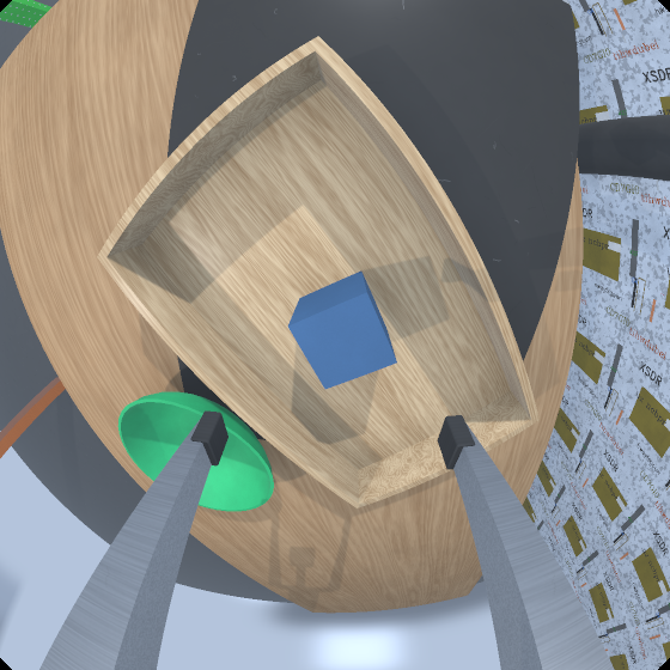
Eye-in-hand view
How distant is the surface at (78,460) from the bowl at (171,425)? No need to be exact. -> Approx. 97 inches.
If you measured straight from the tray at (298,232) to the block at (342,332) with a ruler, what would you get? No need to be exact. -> Approx. 3 inches.
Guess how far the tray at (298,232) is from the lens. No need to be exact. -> Approx. 7 inches.
